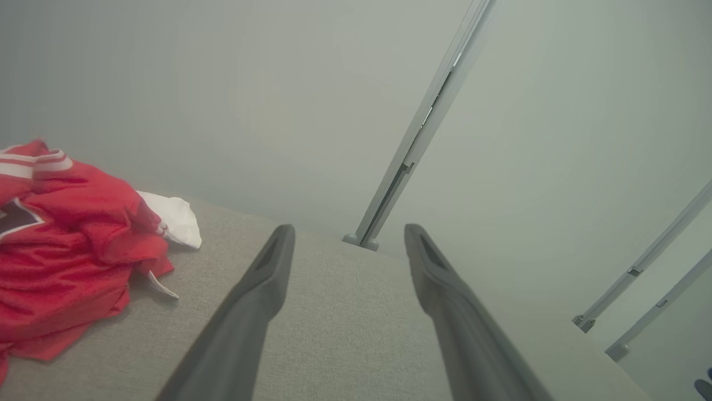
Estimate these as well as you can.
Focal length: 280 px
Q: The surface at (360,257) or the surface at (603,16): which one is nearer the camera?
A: surface at (360,257)
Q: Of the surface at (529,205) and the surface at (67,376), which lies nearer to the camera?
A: surface at (67,376)
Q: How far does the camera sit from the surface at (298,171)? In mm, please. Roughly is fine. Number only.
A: 718
